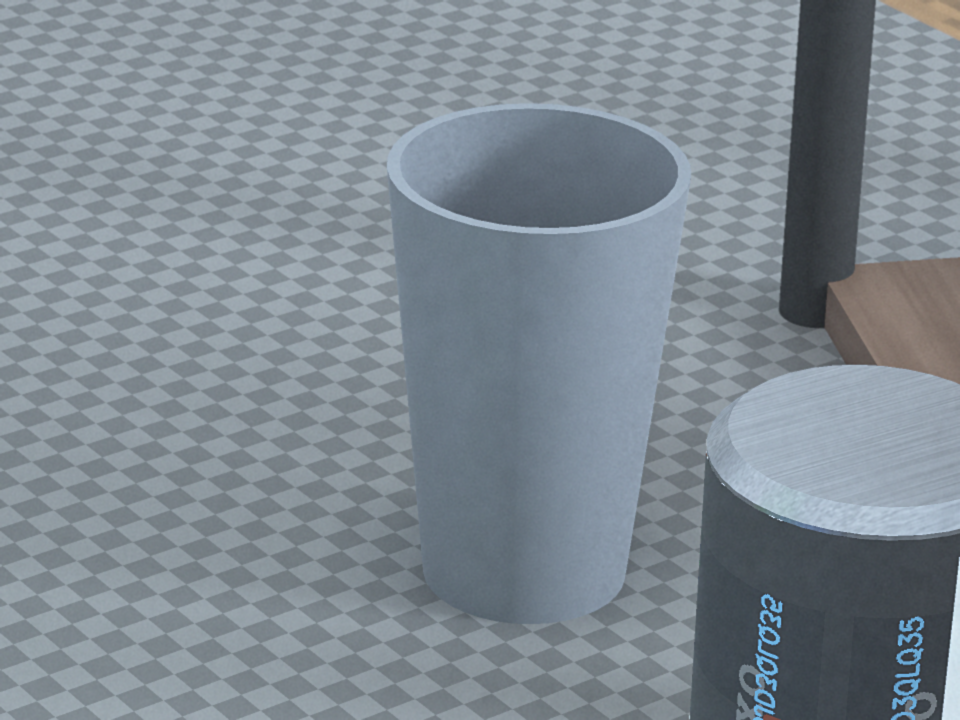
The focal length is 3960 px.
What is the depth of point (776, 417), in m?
0.790
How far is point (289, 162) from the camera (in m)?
1.175
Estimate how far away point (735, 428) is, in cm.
78.6
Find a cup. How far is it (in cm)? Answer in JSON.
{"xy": [532, 345], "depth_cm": 90.6}
